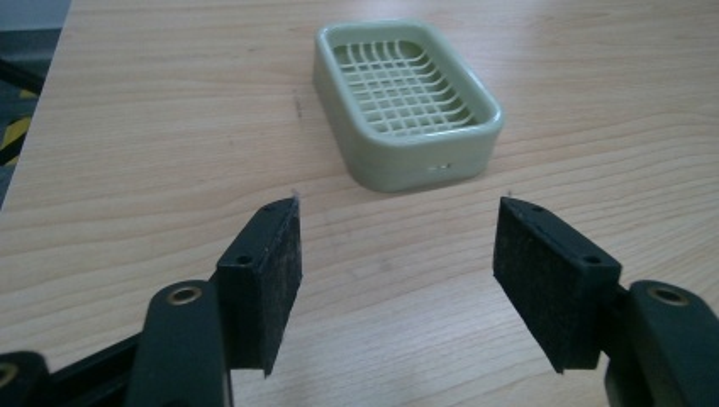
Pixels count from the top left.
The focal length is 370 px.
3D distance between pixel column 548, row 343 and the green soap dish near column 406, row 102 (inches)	6.6
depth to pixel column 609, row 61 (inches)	12.1
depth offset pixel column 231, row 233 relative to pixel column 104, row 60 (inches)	-2.9
